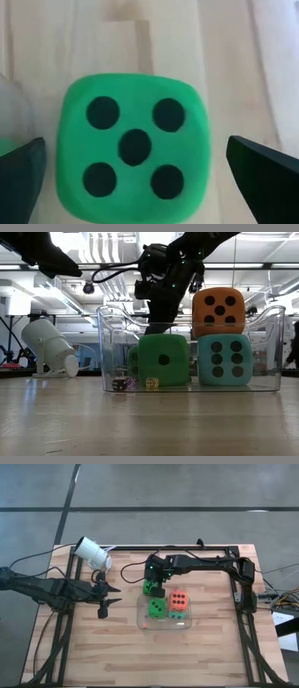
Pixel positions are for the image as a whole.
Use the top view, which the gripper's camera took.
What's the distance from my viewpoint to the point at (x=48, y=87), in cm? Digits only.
19.5
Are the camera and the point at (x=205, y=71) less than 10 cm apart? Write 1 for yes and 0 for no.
0
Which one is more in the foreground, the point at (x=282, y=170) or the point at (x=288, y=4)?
point at (x=282, y=170)
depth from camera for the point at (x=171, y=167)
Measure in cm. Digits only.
12.4
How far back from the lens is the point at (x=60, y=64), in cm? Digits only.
19.8
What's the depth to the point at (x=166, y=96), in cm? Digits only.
12.8
